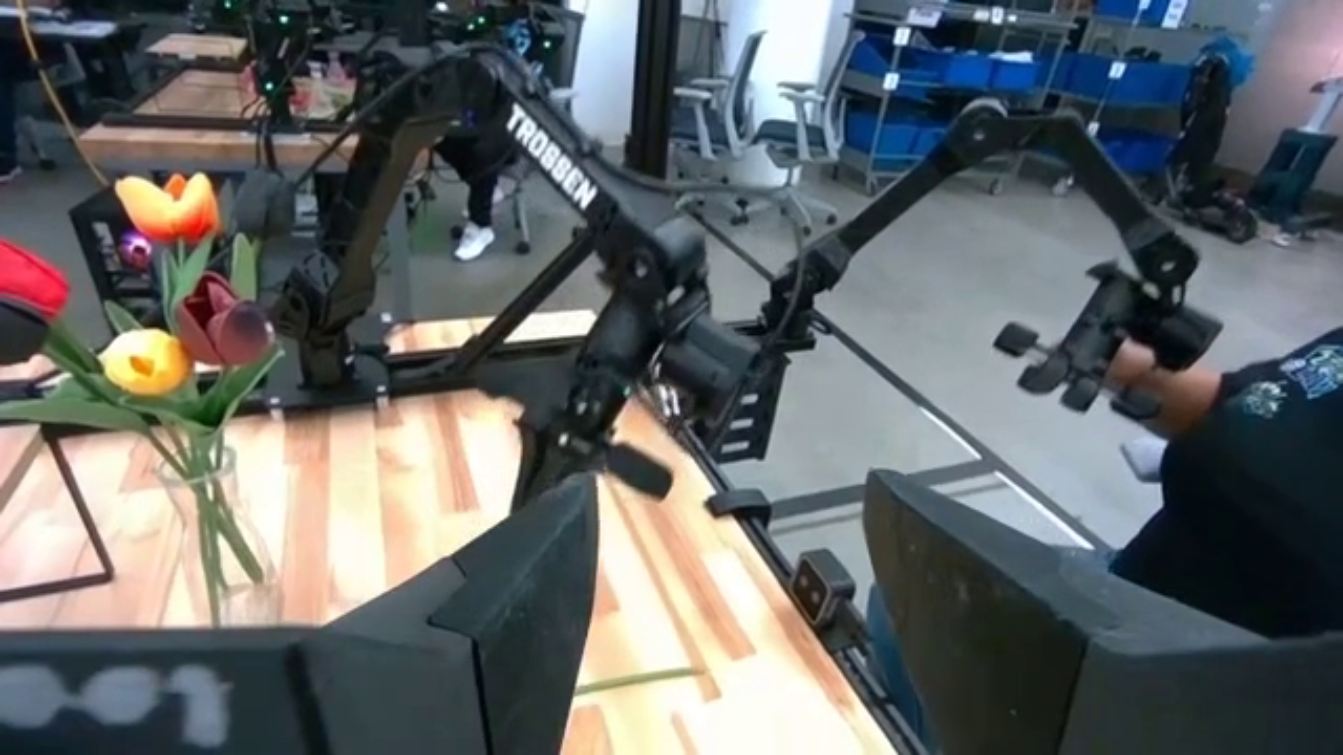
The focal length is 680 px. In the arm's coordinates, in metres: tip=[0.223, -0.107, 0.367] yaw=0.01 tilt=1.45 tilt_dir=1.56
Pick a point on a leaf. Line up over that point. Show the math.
Leaf: pixel (80, 412)
Going straight down, the gripper lands: below the image
Offset right in the image ≈ -0.304 m
Offset up in the image ≈ 0.213 m
Image right, in the arm's axes = (cos(yaw), sin(yaw)) = (cos(0.01), sin(0.01)) = (1.000, 0.010)
Image up, in the arm's axes = (-sin(yaw), cos(yaw)) = (-0.010, 1.000)
Move = offset right × image right + offset up × image up = -0.304 × (1.000, 0.010) + 0.213 × (-0.010, 1.000) = (-0.306, 0.210) m
New position = tip + move = (0.223, -0.107) + (-0.306, 0.210) = (-0.083, 0.103) m
Length of the move = √((-0.306)² + 0.210²) = 0.371 m
Lined up to begin with (within 0.02 m)? 0.371 ≥ 0.02, so no
